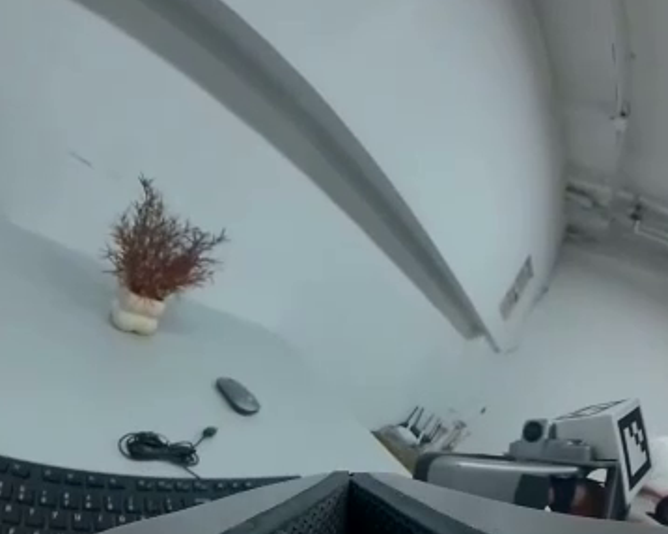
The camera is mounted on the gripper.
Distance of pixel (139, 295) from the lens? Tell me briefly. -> Looks like 19.0 in.
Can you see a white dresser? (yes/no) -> no
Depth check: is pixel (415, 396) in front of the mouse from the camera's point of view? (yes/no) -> no
